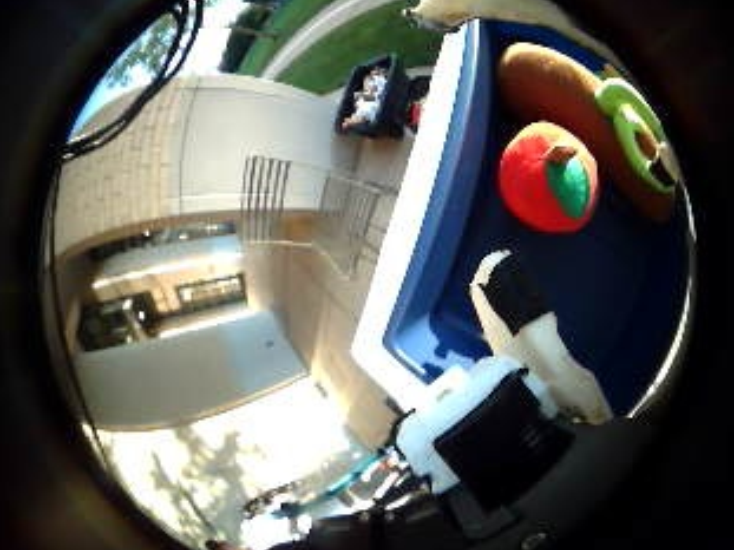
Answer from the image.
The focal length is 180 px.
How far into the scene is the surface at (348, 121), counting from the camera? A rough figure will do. 89 centimetres from the camera.
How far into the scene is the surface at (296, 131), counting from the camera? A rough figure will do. 89 centimetres from the camera.
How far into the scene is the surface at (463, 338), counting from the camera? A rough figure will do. 18 centimetres from the camera.
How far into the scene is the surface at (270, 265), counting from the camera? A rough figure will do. 330 centimetres from the camera.
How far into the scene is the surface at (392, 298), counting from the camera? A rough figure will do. 27 centimetres from the camera.
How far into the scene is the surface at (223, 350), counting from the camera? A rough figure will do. 274 centimetres from the camera.
